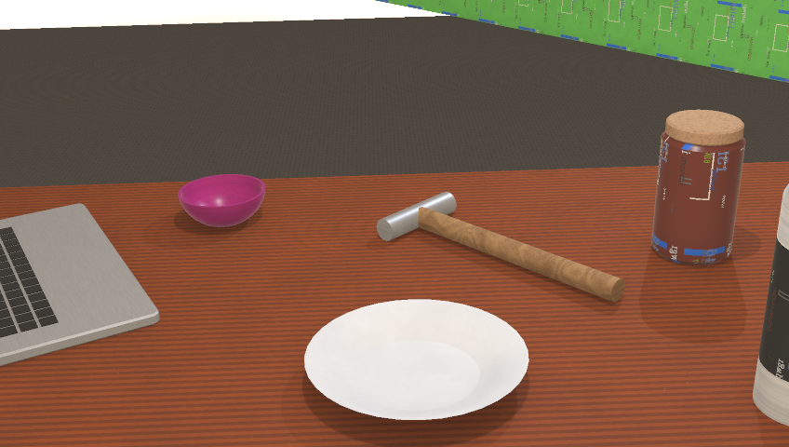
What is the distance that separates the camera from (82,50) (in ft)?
16.551

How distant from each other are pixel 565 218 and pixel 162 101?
3.285 meters

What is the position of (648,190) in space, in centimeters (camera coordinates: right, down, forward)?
(32.5, -4.2, 124.4)

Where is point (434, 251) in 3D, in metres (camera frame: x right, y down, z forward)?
(0.045, 0.032, 1.097)

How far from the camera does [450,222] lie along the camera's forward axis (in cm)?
111.1

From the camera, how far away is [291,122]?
388.5 centimetres

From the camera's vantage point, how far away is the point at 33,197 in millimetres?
1272

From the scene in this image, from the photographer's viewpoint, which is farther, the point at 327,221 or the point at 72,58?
the point at 72,58

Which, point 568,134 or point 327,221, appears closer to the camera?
point 327,221

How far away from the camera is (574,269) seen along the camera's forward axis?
99.8 centimetres

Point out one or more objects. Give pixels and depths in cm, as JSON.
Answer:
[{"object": "plate", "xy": [416, 359], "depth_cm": 88.5}, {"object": "jar", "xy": [698, 186], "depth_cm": 100.8}]

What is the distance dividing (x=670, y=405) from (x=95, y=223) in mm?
701

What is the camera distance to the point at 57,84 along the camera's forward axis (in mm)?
4478

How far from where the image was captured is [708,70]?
4.421 metres

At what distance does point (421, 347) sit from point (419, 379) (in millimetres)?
53

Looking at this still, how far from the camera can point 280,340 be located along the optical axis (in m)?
0.930

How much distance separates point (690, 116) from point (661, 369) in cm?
30.4

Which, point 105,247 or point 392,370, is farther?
point 105,247
